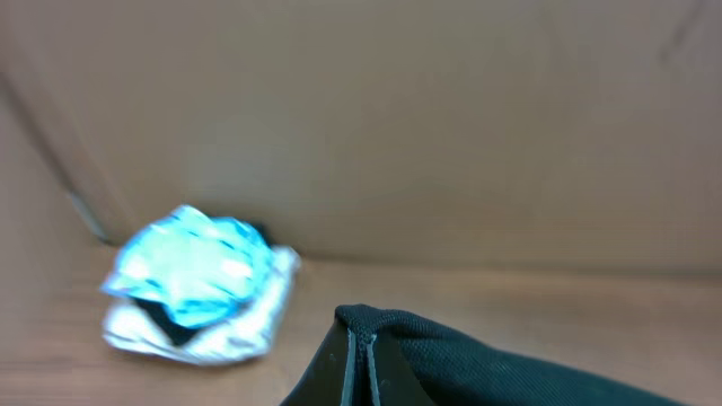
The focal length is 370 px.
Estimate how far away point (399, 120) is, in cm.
57.3
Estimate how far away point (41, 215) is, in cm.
68.5
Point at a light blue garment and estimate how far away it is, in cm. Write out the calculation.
Location: (194, 264)
Endpoints: (132, 239), (256, 293)
Apparent size = √((256 − 132)² + (293 − 239)²) = 135 px
Physical size ≈ 23.3 cm
Distance from the camera = focal length × physical size / apparent size = 370 × 23.3 / 135 = 63.9 cm
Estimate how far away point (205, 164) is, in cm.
64.9
